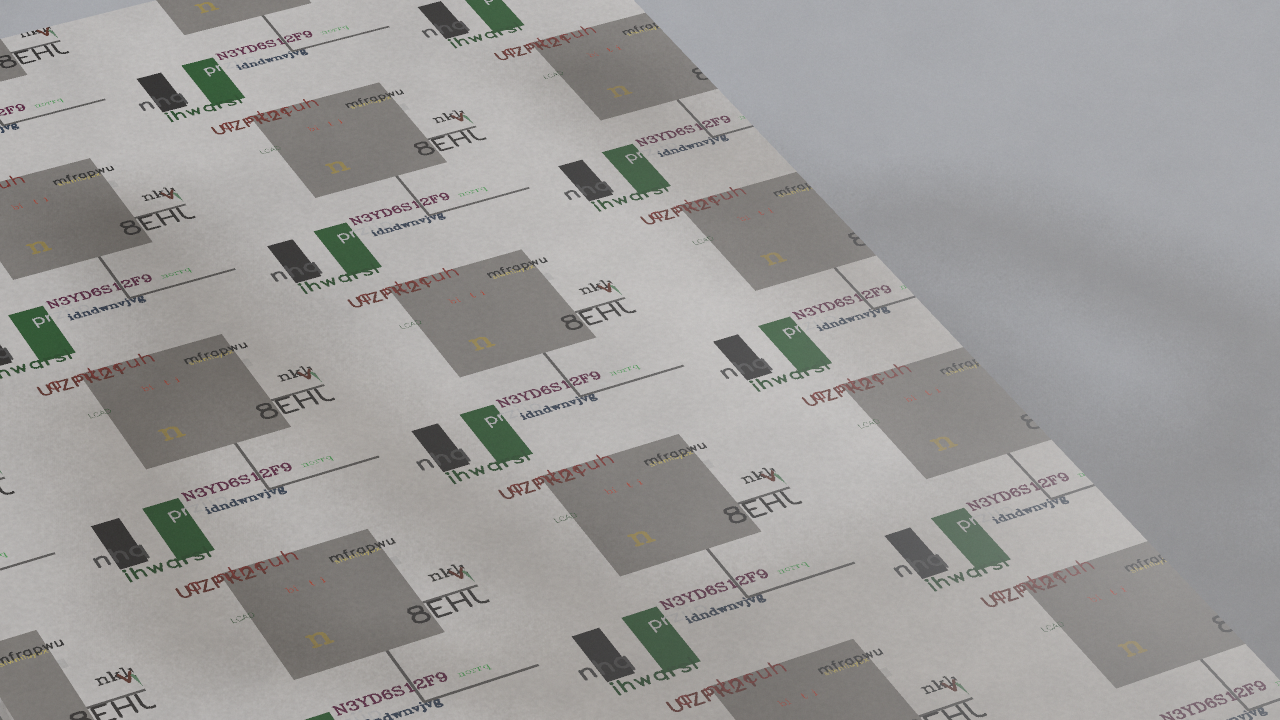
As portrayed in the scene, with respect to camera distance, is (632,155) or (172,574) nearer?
(172,574)

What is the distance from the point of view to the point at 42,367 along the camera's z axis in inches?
26.34

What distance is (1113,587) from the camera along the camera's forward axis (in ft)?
2.097

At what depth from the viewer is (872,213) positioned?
0.726m

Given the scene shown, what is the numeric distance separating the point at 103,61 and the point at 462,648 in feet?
0.507

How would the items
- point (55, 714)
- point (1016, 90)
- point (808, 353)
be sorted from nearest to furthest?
point (55, 714) → point (808, 353) → point (1016, 90)

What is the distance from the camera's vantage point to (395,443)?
25.91 inches

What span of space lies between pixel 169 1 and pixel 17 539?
0.458 ft

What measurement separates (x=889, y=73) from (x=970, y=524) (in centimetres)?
13.1

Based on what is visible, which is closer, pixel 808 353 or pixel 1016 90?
pixel 808 353

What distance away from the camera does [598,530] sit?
64.4cm

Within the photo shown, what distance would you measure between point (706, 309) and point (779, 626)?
0.241ft

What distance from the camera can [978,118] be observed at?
29.49 inches

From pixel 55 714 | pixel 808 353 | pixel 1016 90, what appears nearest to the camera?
pixel 55 714

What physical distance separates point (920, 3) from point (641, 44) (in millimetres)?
58

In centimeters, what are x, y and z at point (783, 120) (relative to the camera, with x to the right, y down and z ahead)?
(2.4, -4.0, 74.6)

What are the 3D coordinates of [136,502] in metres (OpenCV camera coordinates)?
(-0.072, 0.020, 0.645)

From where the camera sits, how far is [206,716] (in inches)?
24.01

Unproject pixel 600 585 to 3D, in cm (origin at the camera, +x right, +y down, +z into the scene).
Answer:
(-0.6, 3.2, 63.5)

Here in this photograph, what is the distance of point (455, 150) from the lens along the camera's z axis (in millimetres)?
718

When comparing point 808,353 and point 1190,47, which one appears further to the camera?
point 1190,47

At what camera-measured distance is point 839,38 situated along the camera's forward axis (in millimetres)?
766

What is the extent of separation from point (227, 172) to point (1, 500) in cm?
8.7
